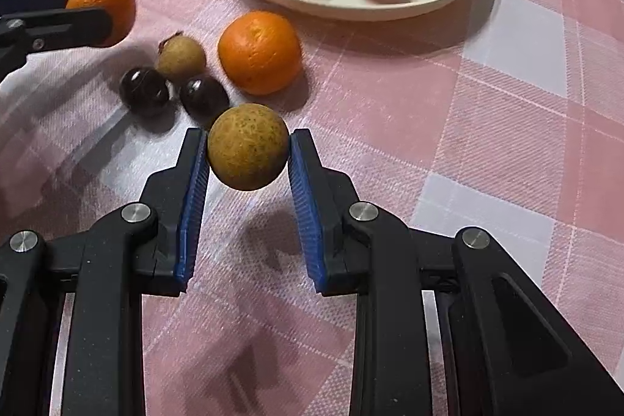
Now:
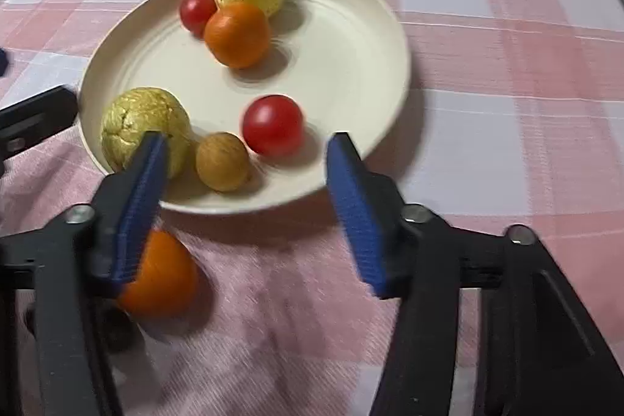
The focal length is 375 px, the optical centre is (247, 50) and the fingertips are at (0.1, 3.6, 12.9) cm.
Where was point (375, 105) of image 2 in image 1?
out of view
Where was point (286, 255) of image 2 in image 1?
[371, 68]
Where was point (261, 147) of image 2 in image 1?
out of view
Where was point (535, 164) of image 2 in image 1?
[574, 66]
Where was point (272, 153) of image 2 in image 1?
out of view
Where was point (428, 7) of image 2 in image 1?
out of view
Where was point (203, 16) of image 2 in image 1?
out of view
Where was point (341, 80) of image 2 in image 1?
out of view
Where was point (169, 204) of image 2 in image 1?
out of view
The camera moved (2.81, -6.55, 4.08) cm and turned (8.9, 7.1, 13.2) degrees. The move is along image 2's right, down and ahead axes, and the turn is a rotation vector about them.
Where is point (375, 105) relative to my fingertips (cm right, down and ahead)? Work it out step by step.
In image 1: out of view, so can't triangulate
Estimated depth ≈ 18.3 cm
Right of the camera ≈ 6.6 cm
Down from the camera ≈ 2.8 cm
Offset = (right, down, depth) - fingertips = (6.6, 2.8, 18.3) - (0.1, 3.6, 12.9) = (6.5, -0.8, 5.4) cm
Between the fingers? no
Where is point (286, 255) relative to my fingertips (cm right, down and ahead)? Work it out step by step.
In image 1: (371, 68)
Lens distortion: too large to triangulate
Estimated depth ≈ 14.7 cm
Right of the camera ≈ 1.7 cm
Down from the camera ≈ 9.0 cm
Offset = (right, down, depth) - fingertips = (1.7, 9.0, 14.7) - (0.1, 3.6, 12.9) = (1.6, 5.4, 1.8) cm
Between the fingers? no
